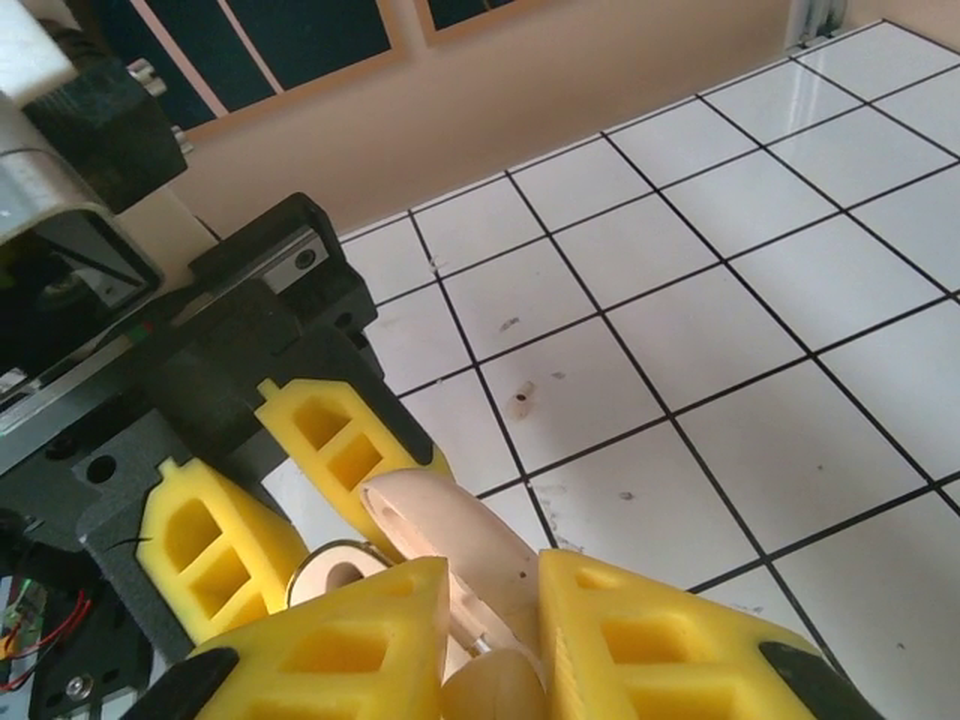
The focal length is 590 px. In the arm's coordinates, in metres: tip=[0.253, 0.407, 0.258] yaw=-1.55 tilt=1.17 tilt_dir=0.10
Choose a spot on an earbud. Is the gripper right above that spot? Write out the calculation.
Earbud: pixel (503, 693)
Going straight down, the gripper lands at: (492, 584)
Error right in the picture ≈ 0.003 m
Error up in the picture ≈ -0.016 m
Picture right, in the arm's axes = (cos(yaw), sin(yaw)) = (cos(-1.55), sin(-1.55)) = (0.021, -1.000)
Picture up, in the arm's axes = (-sin(yaw), cos(yaw)) = (1.000, 0.021)
Move = error right × picture right + error up × picture up = 0.003 × (0.021, -1.000) + (-0.016) × (1.000, 0.021) = (-0.016, -0.003) m
Goal = tip + move = (0.253, 0.407) + (-0.016, -0.003) = (0.237, 0.404) m
Length of the move = √((-0.016)² + (-0.003)²) = 0.016 m
Lined up (within 0.02 m)? 0.016 < 0.02, so yes
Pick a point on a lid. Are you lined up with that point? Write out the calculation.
Lid: pixel (450, 533)
Going straight down, the gripper lands at: (492, 584)
Error right in the picture ≈ -0.007 m
Error up in the picture ≈ 0.010 m
Picture right, in the arm's axes = (cos(yaw), sin(yaw)) = (cos(-1.55), sin(-1.55)) = (0.021, -1.000)
Picture up, in the arm's axes = (-sin(yaw), cos(yaw)) = (1.000, 0.021)
Move = error right × picture right + error up × picture up = -0.007 × (0.021, -1.000) + 0.010 × (1.000, 0.021) = (0.010, 0.007) m
Goal = tip + move = (0.253, 0.407) + (0.010, 0.007) = (0.263, 0.414) m
Length of the move = √(0.010² + 0.007²) = 0.012 m
Lined up (within 0.02 m)? 0.012 < 0.02, so yes
